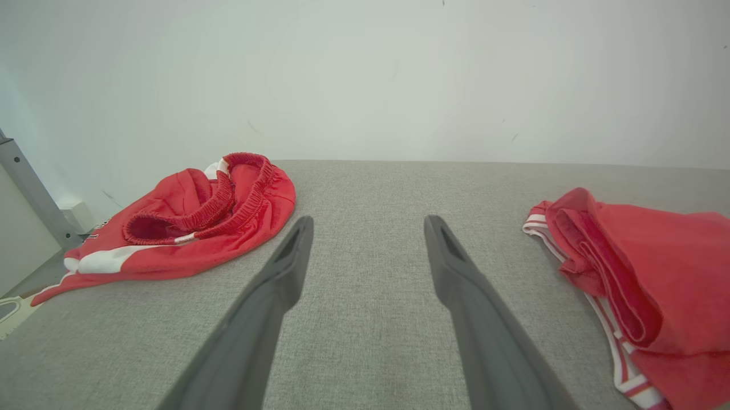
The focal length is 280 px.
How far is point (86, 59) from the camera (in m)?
0.57
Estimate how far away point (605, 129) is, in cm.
58.1
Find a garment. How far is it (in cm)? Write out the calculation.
Location: (211, 212)
Opposite edges: (66, 273), (289, 180)
Span in pixels = √((289 - 66)² + (273 - 180)²) = 242 px
Actual span ≈ 25.2 cm
Depth = focal length · actual span / span in pixels = 280 · 25.2 / 242 = 29.2 cm
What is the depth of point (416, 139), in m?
0.62
